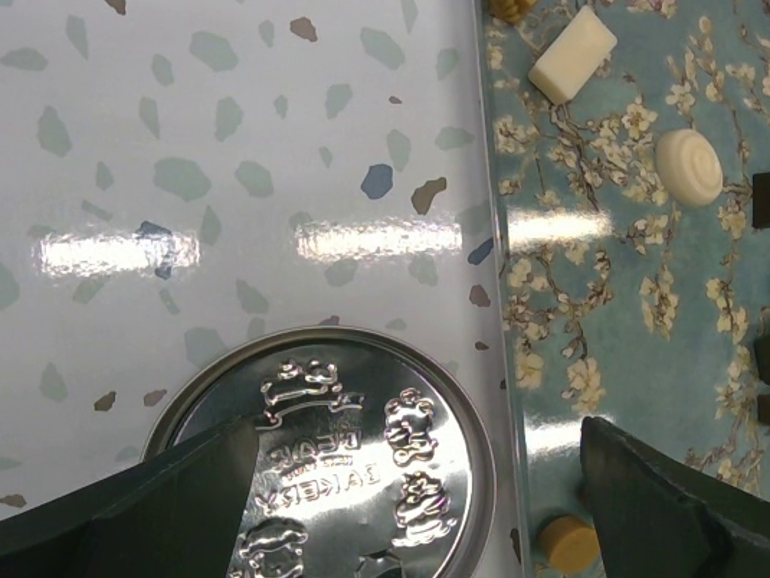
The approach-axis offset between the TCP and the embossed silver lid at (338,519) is 1.6 centimeters.
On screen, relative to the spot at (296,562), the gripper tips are higher.
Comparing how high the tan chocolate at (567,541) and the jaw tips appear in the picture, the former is lower.
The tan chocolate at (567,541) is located 12.6 centimeters from the end effector's fingertips.
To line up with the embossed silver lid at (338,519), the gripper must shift left.
